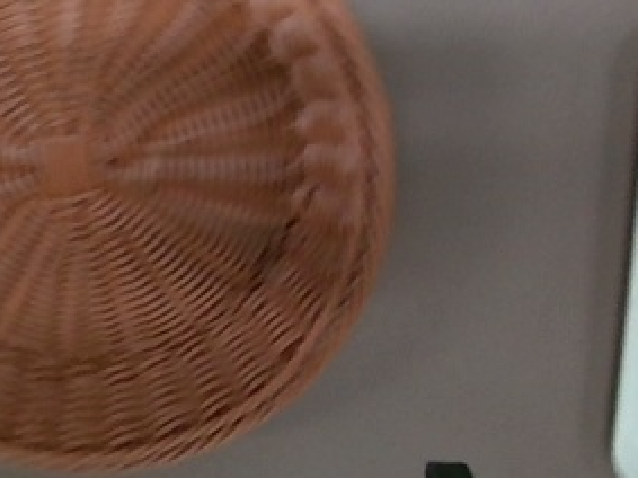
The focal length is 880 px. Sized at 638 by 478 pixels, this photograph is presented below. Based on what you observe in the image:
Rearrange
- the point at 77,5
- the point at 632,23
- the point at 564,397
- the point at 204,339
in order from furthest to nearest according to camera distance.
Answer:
the point at 564,397
the point at 204,339
the point at 632,23
the point at 77,5

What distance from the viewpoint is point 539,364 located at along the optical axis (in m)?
0.477

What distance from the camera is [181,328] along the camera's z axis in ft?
1.464

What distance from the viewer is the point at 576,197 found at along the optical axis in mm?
444

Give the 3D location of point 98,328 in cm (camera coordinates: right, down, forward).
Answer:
(-11.5, 4.6, 44.7)

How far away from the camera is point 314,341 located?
408mm

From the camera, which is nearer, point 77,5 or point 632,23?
point 77,5

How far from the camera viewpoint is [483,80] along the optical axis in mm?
420

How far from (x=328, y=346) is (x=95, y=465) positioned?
13.0cm

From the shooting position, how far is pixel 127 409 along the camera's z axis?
0.439 meters

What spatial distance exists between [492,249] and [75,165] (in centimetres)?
21.2

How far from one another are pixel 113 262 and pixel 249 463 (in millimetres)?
141

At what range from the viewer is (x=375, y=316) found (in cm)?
46.2

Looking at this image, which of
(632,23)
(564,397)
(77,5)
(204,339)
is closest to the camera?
(77,5)

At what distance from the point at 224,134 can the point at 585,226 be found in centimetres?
18.6

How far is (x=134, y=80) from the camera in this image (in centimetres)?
40.2

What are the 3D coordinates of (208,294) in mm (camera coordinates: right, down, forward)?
(-56, 28, 441)

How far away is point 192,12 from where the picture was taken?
390mm

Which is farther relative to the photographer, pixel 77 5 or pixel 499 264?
pixel 499 264

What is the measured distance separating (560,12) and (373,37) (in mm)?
87

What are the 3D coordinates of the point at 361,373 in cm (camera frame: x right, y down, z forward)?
(2.2, 7.1, 47.4)

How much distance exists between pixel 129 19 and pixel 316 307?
0.521ft

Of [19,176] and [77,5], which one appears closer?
[77,5]
